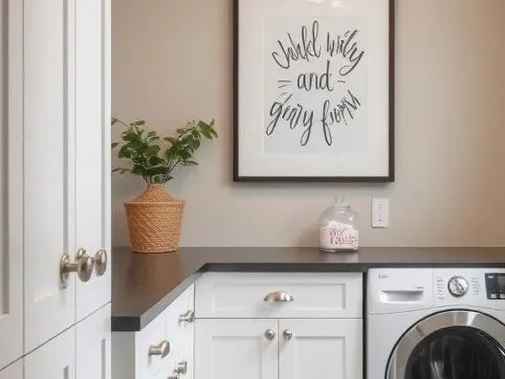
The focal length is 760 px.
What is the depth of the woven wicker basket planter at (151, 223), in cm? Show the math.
Opposite edges: (154, 183), (154, 253)
Actual size ≈ 26.7 cm
Apparent size = 253 - 183 = 70 px
Depth = focal length · actual size / apparent size = 760 · 26.7 / 70 = 289.9 cm
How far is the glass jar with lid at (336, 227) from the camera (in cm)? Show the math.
Opposite edges: (339, 197), (339, 251)
Actual size ≈ 21.5 cm
Apparent size = 251 - 197 = 54 px
Depth = focal length · actual size / apparent size = 760 · 21.5 / 54 = 302.6 cm
